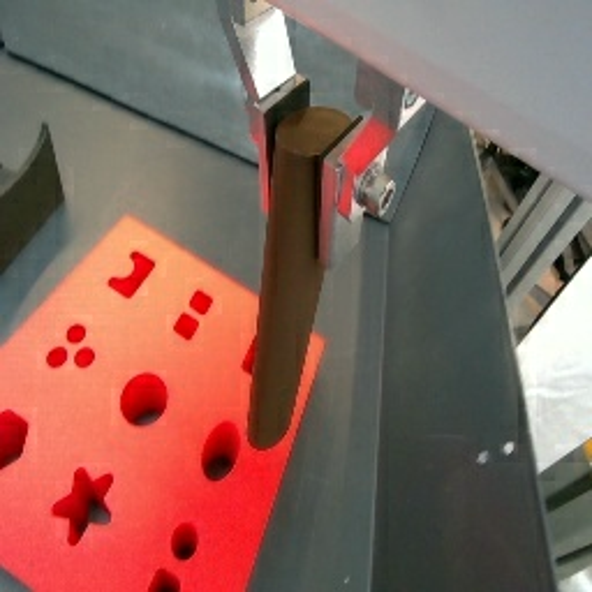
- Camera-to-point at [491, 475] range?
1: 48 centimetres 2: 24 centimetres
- 2
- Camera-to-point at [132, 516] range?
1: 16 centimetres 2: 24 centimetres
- 2
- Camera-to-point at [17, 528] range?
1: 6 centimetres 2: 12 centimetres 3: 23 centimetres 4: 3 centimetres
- 3
